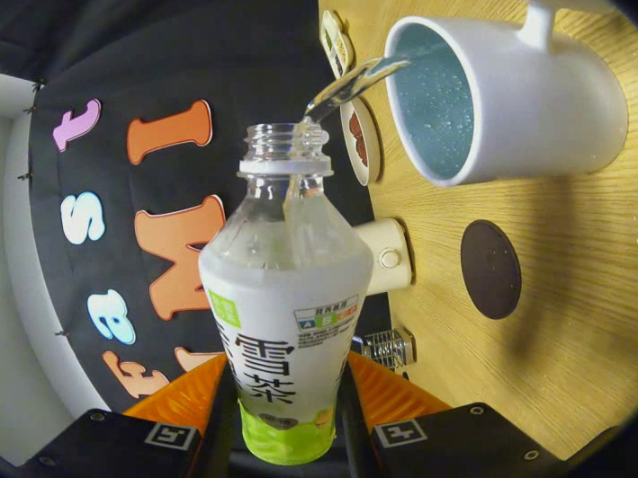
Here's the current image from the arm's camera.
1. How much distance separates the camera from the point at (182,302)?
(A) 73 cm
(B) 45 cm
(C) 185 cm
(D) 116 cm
(A)
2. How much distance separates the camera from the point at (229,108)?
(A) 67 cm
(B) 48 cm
(A)
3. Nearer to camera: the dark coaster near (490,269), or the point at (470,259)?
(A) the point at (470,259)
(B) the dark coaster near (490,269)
(B)
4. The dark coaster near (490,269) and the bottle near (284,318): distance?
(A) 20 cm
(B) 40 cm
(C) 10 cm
(A)
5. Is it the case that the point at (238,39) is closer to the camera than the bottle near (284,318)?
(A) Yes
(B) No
(B)
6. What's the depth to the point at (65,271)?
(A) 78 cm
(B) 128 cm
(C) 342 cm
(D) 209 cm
(A)
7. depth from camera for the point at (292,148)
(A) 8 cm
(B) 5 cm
(A)
